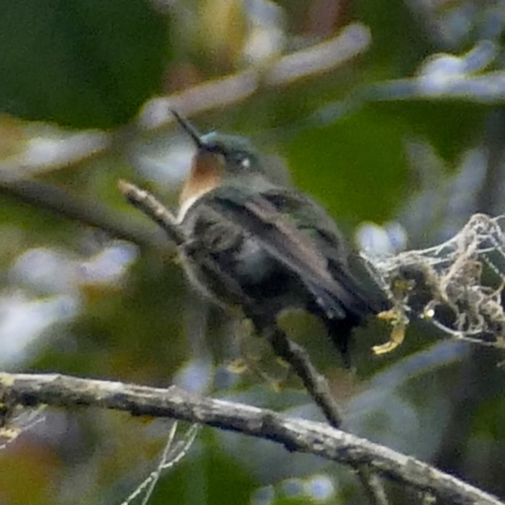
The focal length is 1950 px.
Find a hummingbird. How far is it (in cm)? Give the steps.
Pixel: (266, 243)
Endpoints: (172, 112), (356, 326)
Span in the image = √((356 − 172)² + (326 − 112)²) = 282 px
Physical span ≈ 8.3 cm
Depth = focal length × physical span ÷ span in the image = 1950 × 8.3 ÷ 282 = 57.4 cm
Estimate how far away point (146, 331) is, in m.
0.69
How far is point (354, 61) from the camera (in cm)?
63.7
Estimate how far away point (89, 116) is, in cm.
56.1
